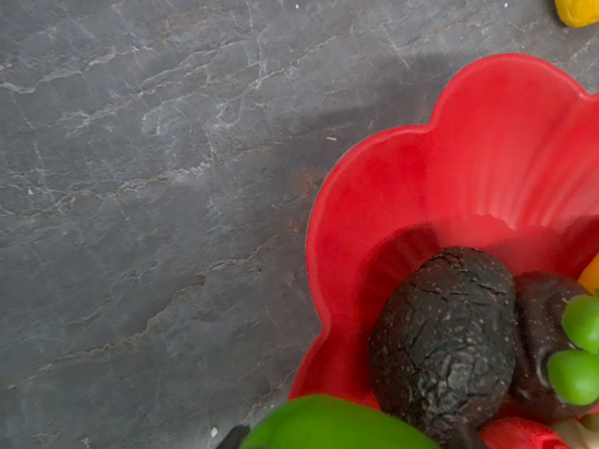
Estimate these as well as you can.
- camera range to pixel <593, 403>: 4.8 inches
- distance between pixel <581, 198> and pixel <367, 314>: 5.8 inches
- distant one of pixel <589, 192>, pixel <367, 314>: pixel <589, 192>
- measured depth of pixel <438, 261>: 5.5 inches
